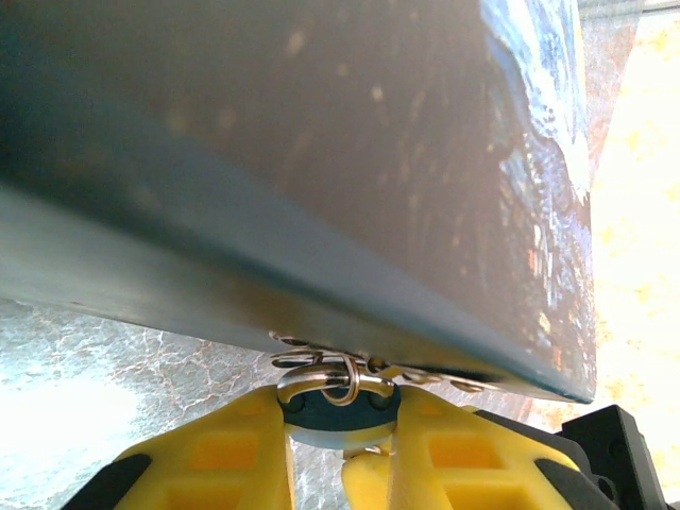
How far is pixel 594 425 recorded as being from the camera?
152 mm

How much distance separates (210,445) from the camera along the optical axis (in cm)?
7.0

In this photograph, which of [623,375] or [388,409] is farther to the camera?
[623,375]

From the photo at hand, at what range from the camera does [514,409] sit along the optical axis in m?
0.507

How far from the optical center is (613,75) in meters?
0.504

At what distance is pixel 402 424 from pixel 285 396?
0.073 ft

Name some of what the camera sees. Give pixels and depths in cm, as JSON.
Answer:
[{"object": "small teal padlock", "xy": [338, 418], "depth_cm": 8.2}]

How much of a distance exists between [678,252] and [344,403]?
66.4cm

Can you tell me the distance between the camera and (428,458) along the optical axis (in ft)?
0.209

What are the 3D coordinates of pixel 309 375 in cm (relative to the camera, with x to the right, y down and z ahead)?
(-0.5, 2.2, 7.8)

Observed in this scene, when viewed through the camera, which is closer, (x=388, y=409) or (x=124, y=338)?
(x=388, y=409)

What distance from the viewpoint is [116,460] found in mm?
63

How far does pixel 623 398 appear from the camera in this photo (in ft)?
1.893

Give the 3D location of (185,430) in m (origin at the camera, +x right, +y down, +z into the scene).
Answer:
(-0.026, 0.030, 0.072)

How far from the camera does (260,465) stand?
61mm

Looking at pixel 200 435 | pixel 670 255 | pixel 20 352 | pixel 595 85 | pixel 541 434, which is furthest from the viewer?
pixel 670 255

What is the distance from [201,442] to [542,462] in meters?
0.054
